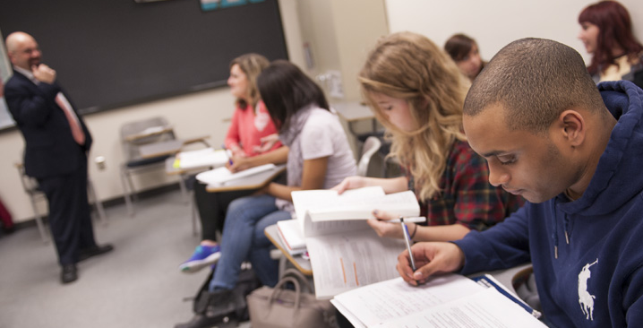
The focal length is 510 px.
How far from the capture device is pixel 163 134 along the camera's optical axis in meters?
5.32

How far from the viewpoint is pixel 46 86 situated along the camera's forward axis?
3.42 m

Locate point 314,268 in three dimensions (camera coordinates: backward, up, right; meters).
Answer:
(-1.30, -0.27, -0.02)

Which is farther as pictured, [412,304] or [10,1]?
[10,1]

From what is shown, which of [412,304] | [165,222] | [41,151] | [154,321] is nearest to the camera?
[412,304]

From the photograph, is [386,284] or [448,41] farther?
[448,41]

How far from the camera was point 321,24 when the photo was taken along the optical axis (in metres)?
4.81

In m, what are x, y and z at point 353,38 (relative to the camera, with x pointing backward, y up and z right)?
(-4.48, 1.10, 0.28)

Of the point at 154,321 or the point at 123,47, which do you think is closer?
the point at 154,321

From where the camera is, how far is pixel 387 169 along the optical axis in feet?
11.2

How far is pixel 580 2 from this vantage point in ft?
7.88

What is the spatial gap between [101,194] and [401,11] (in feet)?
11.7

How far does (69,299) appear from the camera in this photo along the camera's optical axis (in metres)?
3.38

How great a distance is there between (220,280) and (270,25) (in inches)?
145

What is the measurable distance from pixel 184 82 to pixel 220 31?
65 centimetres

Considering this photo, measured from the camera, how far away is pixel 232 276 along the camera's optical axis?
2524 millimetres

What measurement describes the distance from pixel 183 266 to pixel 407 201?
1.72 metres

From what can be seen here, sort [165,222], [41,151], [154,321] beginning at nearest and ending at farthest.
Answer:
[154,321]
[41,151]
[165,222]

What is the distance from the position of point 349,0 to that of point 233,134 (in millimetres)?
1736

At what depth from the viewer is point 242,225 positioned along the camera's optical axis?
2.49 meters

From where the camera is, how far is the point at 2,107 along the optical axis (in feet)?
16.0

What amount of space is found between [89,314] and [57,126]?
52.2 inches

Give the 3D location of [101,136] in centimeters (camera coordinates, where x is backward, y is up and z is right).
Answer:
(-526, 28, -223)
